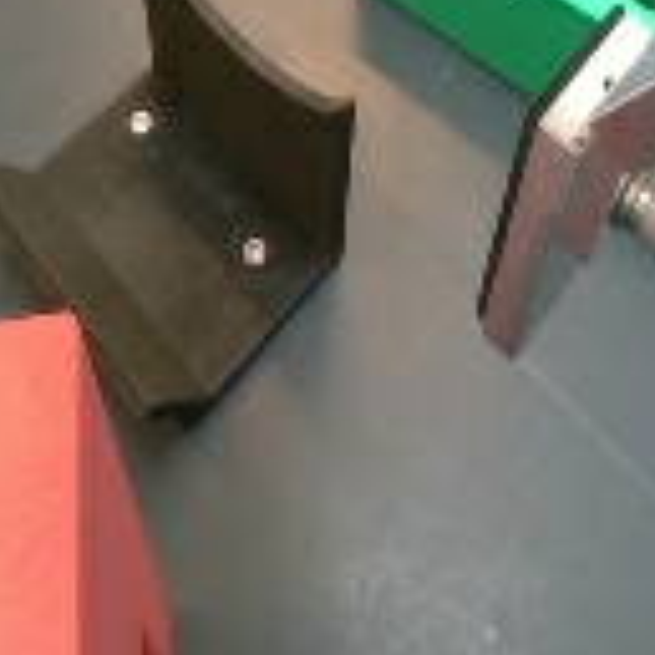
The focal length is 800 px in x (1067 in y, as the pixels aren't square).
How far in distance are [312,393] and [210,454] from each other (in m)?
0.044

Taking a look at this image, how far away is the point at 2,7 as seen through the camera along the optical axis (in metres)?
0.395

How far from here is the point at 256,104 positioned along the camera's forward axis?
0.319 m

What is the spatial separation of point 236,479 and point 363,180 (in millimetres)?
122

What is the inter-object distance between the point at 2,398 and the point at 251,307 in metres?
0.182

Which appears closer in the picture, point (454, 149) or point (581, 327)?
point (581, 327)

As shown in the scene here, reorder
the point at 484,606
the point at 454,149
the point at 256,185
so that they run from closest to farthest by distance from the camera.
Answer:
the point at 484,606 → the point at 256,185 → the point at 454,149

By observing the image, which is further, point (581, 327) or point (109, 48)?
point (109, 48)

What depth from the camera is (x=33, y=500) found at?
0.140m

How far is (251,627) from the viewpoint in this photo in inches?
11.17

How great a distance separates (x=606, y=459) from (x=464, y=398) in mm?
56

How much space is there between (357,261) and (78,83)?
154 mm

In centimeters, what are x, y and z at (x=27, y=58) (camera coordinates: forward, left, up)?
(38.2, 15.0, 10.1)

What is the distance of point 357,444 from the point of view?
0.312 m

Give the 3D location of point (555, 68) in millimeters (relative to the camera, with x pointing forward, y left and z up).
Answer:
(365, -105, 90)

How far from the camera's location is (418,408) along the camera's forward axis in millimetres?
319

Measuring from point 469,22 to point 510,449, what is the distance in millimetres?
162

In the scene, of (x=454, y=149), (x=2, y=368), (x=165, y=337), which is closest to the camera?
(x=2, y=368)

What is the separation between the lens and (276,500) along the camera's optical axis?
302 mm

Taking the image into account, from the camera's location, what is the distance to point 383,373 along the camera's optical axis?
12.78 inches

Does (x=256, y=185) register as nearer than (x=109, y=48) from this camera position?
Yes

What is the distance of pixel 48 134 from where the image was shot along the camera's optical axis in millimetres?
365

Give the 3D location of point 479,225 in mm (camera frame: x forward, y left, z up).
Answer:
(355, -68, 34)
